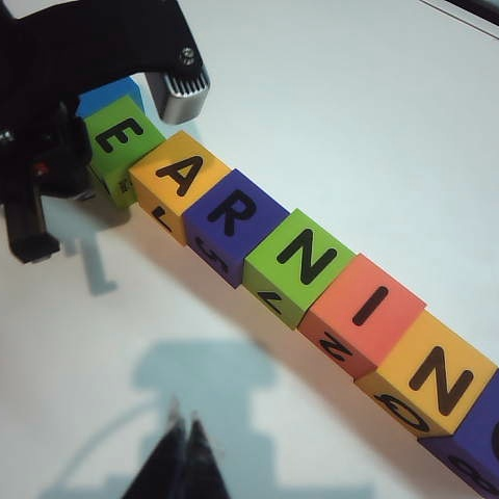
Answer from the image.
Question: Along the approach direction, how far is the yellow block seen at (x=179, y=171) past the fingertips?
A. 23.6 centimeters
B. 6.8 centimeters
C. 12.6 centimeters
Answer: A

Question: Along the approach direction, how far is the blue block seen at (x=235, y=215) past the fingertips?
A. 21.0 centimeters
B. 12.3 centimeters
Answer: A

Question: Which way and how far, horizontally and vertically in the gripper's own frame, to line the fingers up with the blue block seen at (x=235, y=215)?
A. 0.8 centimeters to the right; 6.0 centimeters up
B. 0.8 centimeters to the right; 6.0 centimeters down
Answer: B

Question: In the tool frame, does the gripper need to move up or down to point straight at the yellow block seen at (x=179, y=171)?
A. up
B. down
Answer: B

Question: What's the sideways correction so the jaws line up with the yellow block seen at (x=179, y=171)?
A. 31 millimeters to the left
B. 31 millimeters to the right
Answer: A

